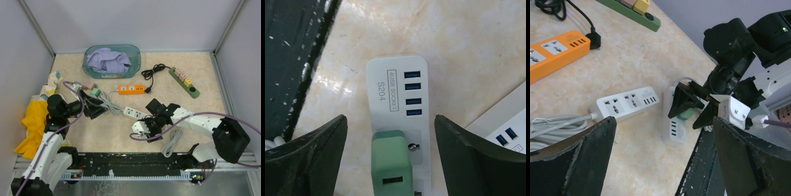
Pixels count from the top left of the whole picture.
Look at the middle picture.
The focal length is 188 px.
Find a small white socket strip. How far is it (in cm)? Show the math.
Location: (397, 90)
Edge pixels: (371, 127), (428, 125)
Apparent size = √((428 − 371)² + (127 − 125)²) = 57 px
Real size ≈ 4.7 cm
Depth = focal length × real size / apparent size = 188 × 4.7 / 57 = 15.5 cm
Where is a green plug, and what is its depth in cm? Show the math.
Location: (392, 165)
Edge pixels: (371, 165), (411, 162)
Apparent size = √((411 − 371)² + (165 − 162)²) = 40 px
Real size ≈ 2.5 cm
Depth = focal length × real size / apparent size = 188 × 2.5 / 40 = 11.8 cm
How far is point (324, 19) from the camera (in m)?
0.16
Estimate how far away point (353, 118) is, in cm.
18.6
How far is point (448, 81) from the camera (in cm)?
17.9
